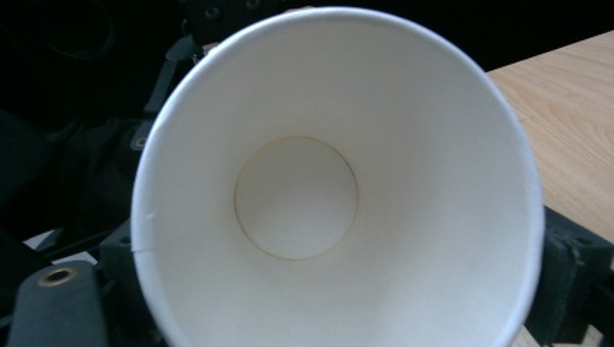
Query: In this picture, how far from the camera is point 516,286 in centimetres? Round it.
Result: 6
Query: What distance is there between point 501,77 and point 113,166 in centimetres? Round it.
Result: 50
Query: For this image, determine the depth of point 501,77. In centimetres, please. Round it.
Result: 43
